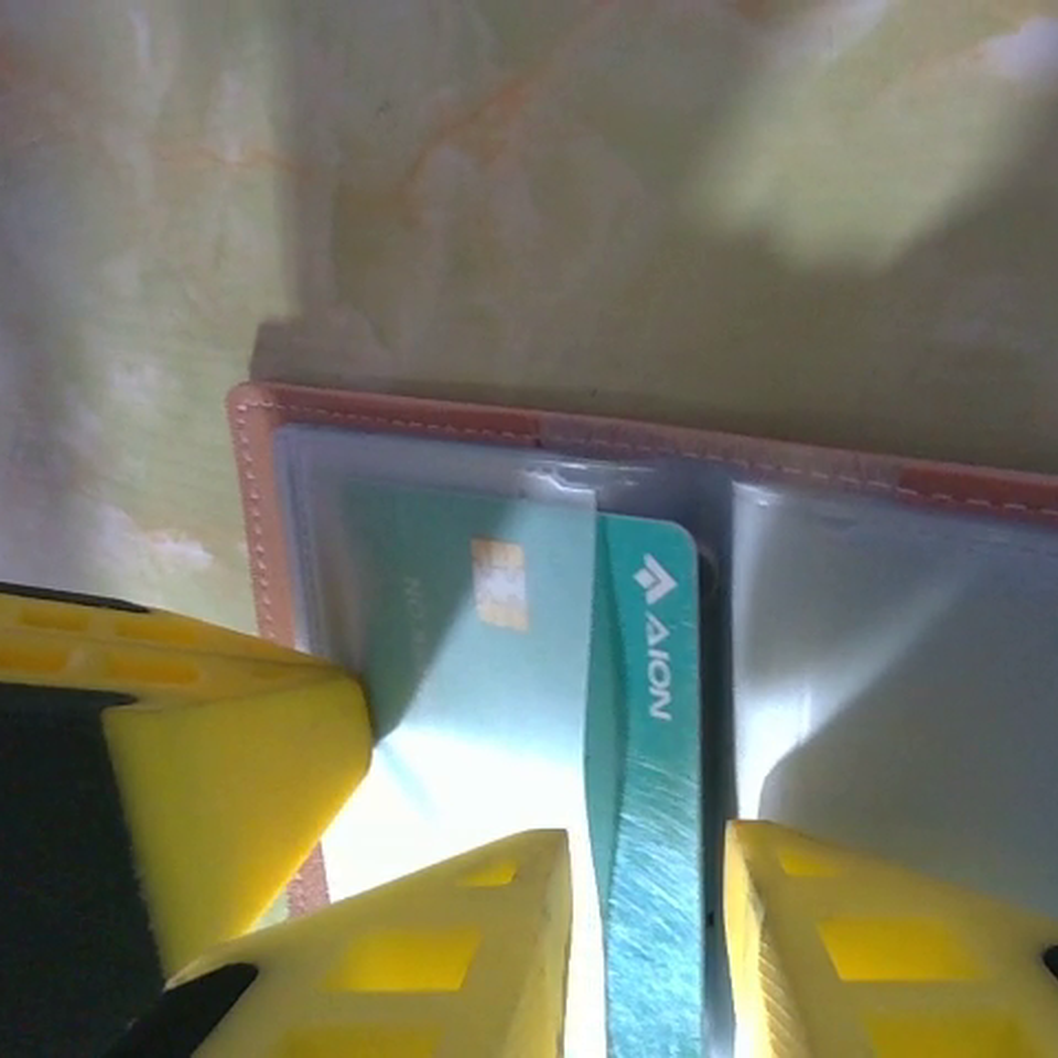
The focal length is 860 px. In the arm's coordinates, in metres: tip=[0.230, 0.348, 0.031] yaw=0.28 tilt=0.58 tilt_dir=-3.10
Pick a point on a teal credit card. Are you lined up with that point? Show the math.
Teal credit card: at (642, 699)
Going straight down, the gripper lands at: (687, 823)
Error right in the image ≈ -0.006 m
Error up in the image ≈ 0.015 m
Image right, in the arm's axes = (cos(yaw), sin(yaw)) = (cos(0.28), sin(0.28)) = (0.961, 0.276)
Image up, in the arm's axes = (-sin(yaw), cos(yaw)) = (-0.276, 0.961)
Move = error right × image right + error up × image up = -0.006 × (0.961, 0.276) + 0.015 × (-0.276, 0.961) = (-0.010, 0.013) m
Goal = tip + move = (0.230, 0.348) + (-0.010, 0.013) = (0.220, 0.361) m
Length of the move = √((-0.010)² + 0.013²) = 0.016 m
Lined up (within 0.02 m)? 0.016 < 0.02, so yes
